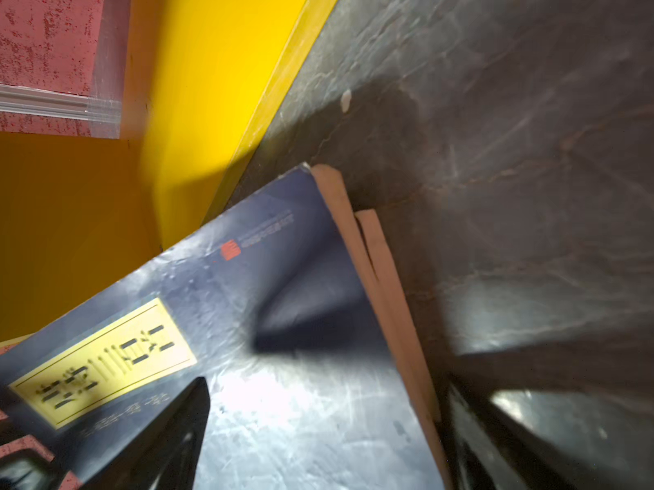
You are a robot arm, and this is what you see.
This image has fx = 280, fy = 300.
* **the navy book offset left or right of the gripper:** 0.024 m left
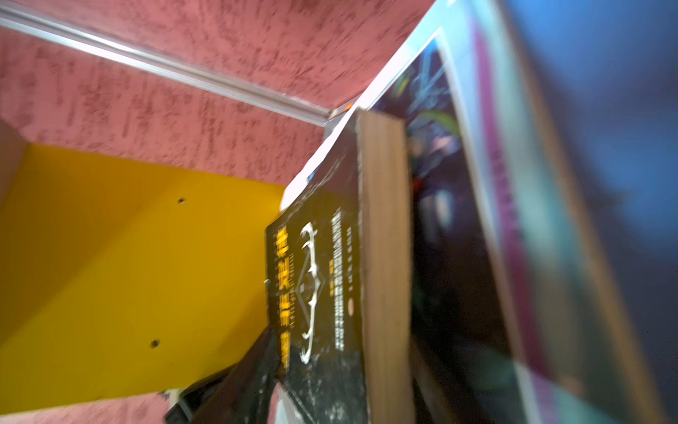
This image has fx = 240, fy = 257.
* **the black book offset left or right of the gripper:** 0.004 m right
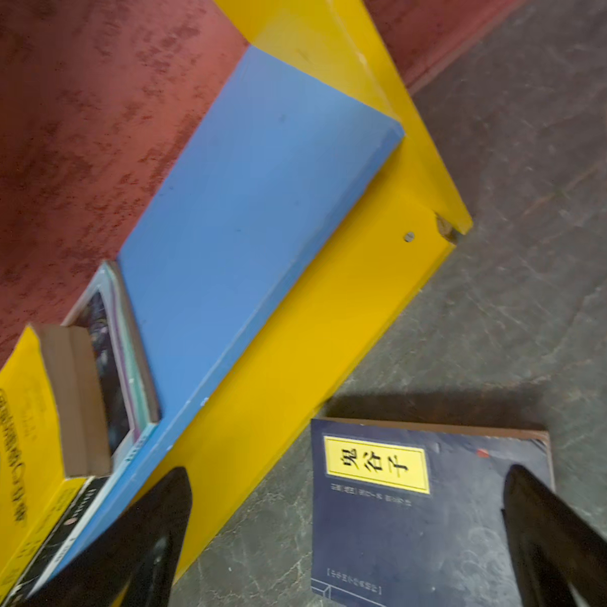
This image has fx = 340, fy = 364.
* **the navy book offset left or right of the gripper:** 0.053 m right
